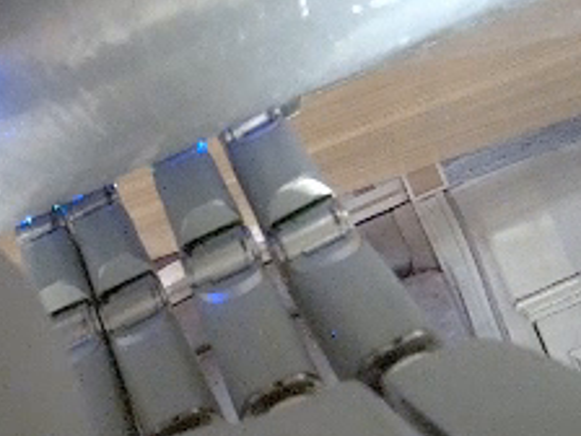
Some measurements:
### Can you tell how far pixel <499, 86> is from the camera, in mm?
349 mm or so.

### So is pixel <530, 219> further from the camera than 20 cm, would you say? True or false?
True

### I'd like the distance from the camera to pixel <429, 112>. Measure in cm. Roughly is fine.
The camera is 35 cm from pixel <429, 112>.

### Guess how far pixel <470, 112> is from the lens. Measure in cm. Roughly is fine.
Roughly 38 cm.

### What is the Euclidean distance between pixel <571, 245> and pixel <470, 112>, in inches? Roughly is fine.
approx 6 in

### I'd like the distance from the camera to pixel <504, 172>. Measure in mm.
That's 506 mm.

